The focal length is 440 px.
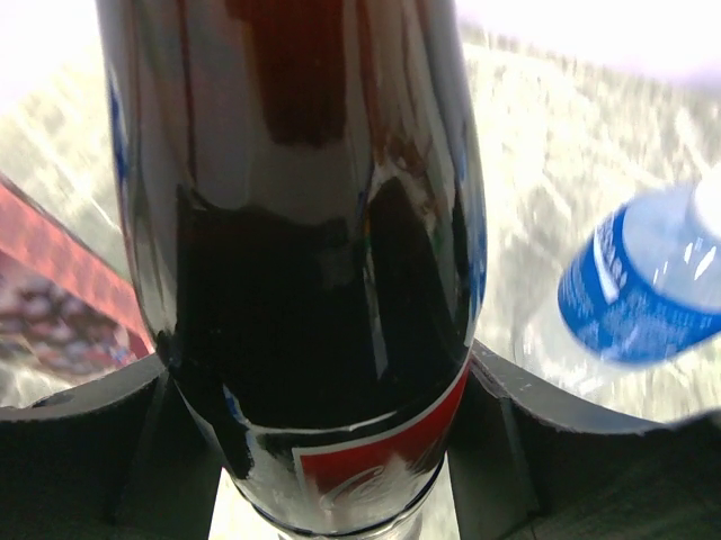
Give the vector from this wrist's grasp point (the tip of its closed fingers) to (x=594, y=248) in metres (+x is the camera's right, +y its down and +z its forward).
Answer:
(0.112, -0.029, 0.048)

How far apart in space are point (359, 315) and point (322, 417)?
0.061 ft

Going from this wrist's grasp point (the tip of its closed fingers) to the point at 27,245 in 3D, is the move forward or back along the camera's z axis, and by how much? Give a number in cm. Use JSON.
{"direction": "forward", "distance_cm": 6.2}

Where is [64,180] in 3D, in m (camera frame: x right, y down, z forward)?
(-0.284, -0.089, 0.421)

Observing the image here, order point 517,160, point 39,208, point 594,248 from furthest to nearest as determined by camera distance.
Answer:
point 517,160, point 39,208, point 594,248

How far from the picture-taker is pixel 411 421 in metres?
0.077

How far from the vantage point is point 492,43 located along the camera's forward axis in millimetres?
467

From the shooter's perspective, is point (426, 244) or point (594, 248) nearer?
point (426, 244)

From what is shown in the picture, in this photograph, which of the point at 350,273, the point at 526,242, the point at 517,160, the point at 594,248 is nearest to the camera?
the point at 350,273

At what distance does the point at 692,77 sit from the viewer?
432mm

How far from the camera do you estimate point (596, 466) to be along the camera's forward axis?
48 mm

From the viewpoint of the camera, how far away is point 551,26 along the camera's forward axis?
45.2 cm

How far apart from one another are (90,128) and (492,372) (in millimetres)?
498

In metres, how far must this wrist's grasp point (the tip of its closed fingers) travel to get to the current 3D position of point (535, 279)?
0.242

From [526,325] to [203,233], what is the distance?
30.8 cm

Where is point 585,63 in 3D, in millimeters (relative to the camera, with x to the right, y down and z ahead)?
(231, -214, 446)

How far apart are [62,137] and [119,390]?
0.475m

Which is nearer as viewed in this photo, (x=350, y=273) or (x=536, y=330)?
(x=350, y=273)

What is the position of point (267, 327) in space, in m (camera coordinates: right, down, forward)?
(-0.013, 0.008, 0.063)

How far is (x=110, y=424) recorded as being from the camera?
0.224 feet

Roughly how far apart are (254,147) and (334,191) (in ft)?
0.037

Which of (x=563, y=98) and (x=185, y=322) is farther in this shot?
(x=563, y=98)

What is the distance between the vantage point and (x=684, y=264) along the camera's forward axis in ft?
0.520

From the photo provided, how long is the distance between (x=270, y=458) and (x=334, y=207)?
0.048 meters

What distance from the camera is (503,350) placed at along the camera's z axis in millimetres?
321

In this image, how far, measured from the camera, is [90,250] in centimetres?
26.4

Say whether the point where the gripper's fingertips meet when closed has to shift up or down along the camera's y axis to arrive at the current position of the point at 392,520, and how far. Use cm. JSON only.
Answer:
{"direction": "down", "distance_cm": 4.3}
